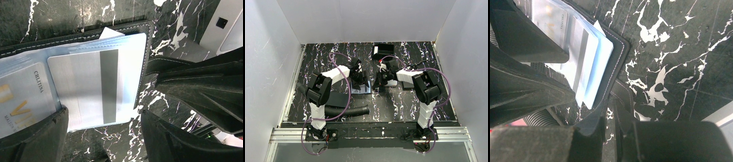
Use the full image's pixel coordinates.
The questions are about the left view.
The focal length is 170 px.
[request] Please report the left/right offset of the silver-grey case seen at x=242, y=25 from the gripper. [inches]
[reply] 5.3 in to the right.
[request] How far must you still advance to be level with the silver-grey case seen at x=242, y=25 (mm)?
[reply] 69 mm.
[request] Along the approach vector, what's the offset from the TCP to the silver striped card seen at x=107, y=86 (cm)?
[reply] 1.3 cm.
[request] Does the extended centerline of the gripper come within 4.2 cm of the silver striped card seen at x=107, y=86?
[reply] Yes.
